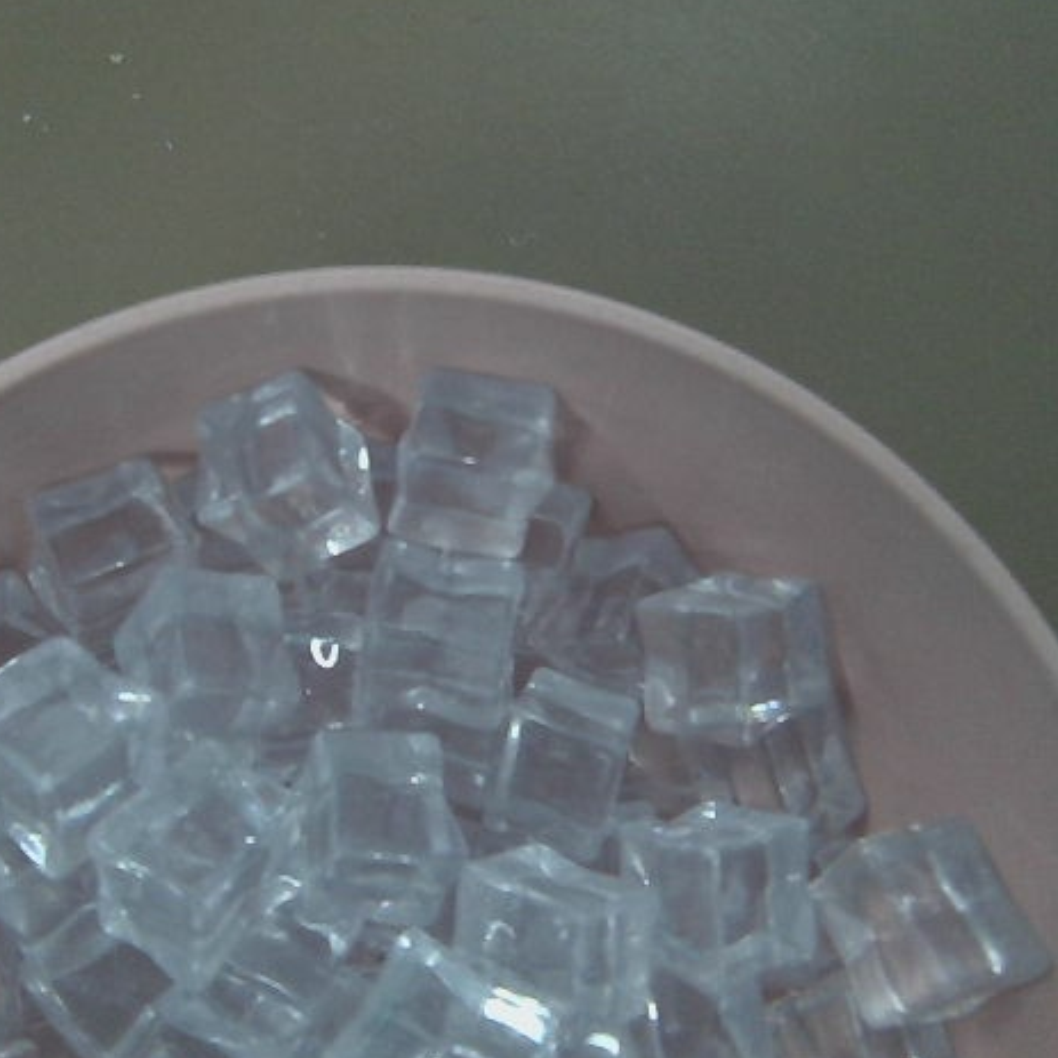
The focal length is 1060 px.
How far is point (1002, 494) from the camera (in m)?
0.25
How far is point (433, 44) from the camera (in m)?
0.26
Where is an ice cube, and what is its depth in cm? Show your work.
Location: (282, 465)
Endpoints: (244, 392), (317, 565)
Size in pixels = sqrt((317 - 244)**2 + (565 - 392)**2) = 188 px
True size ~ 3.0 cm
Distance = focal length * true size / size in pixels = 1060 * 3.0 / 188 = 16.9 cm
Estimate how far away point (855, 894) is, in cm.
17.4
